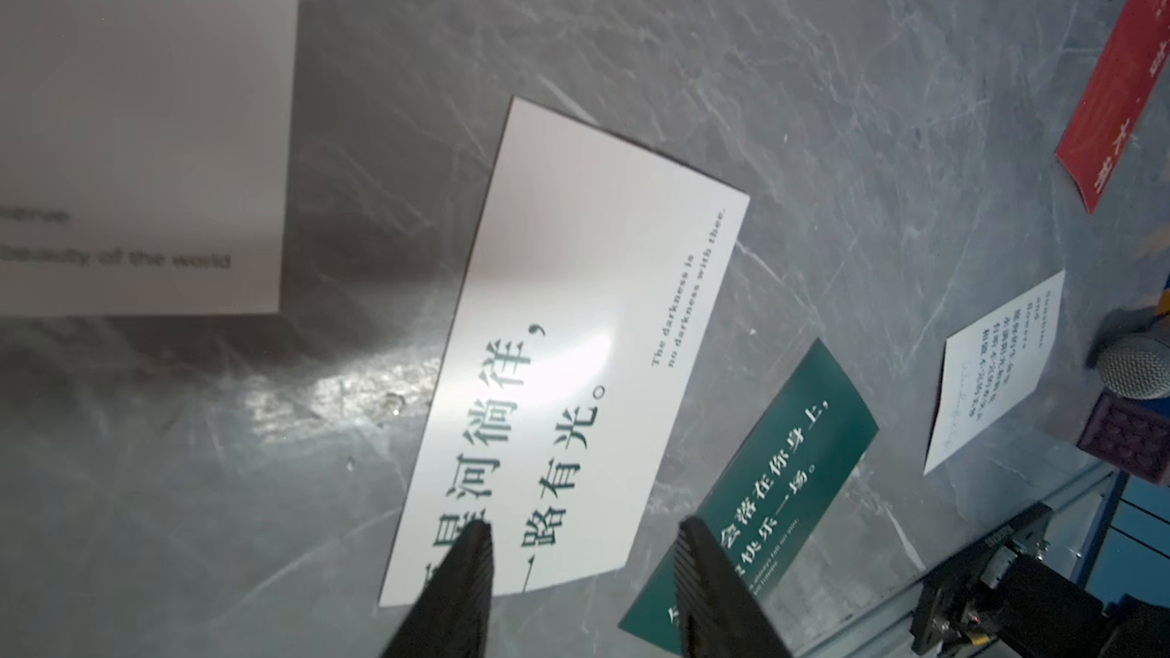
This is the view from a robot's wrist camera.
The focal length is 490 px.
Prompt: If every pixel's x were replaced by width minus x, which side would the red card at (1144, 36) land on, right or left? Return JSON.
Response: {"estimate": "left"}

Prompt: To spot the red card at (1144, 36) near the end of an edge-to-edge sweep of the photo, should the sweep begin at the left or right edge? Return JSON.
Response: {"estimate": "left"}

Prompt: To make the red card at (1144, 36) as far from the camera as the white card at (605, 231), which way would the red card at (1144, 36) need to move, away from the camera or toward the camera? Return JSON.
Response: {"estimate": "toward the camera"}

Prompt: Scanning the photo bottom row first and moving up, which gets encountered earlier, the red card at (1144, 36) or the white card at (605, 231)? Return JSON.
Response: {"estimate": "the white card"}

